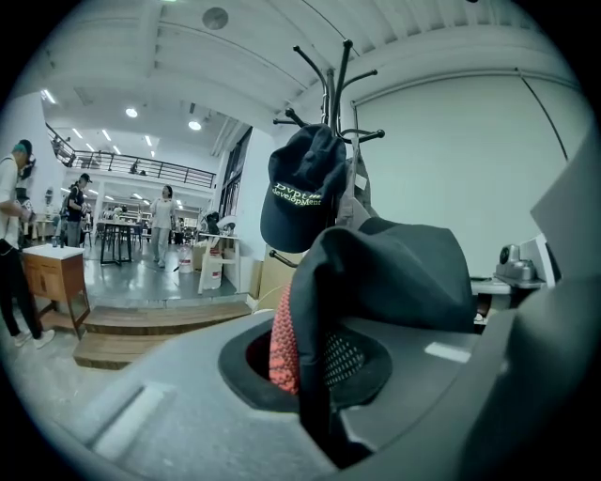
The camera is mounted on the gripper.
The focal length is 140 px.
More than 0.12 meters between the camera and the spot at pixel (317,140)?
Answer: yes
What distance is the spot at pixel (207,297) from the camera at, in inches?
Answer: 58.9 inches
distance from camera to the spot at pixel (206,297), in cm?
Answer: 148.5 centimeters
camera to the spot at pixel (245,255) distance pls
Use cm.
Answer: 206.4 centimeters
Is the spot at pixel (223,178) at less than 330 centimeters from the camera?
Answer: no
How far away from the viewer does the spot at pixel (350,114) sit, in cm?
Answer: 109.4 centimeters
